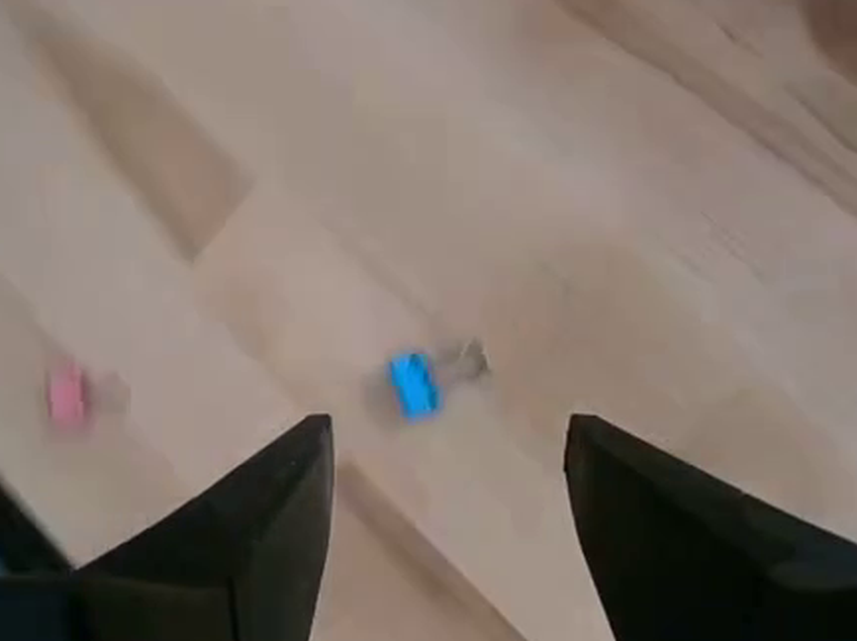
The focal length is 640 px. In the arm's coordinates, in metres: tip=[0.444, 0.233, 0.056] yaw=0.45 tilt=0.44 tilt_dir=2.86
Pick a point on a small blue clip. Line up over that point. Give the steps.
Small blue clip: at (416, 386)
Spot straight below the gripper: (510, 388)
Gap right in the picture ≈ -0.023 m
Gap up in the picture ≈ 0.000 m
Picture right, in the arm's axes = (cos(yaw), sin(yaw)) = (cos(0.45), sin(0.45)) = (0.900, 0.435)
Picture up, in the arm's axes = (-sin(yaw), cos(yaw)) = (-0.435, 0.900)
Move = gap right × picture right + gap up × picture up = -0.023 × (0.900, 0.435) + 0.000 × (-0.435, 0.900) = (-0.021, -0.010) m
Goal = tip + move = (0.444, 0.233) + (-0.021, -0.010) = (0.423, 0.223) m
Distance to move = √((-0.021)² + (-0.010)²) = 0.023 m
Lined up to begin with (within 0.02 m)? 0.023 ≥ 0.02, so no
